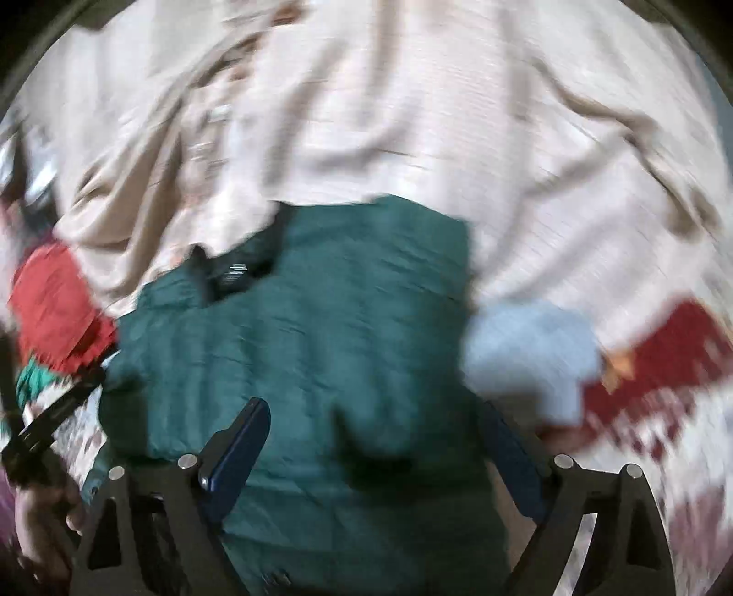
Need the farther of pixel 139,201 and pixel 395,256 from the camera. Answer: pixel 139,201
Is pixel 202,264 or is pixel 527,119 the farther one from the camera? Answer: pixel 202,264
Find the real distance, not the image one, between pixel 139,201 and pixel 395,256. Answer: 17.4in
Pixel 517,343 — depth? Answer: 8.6in
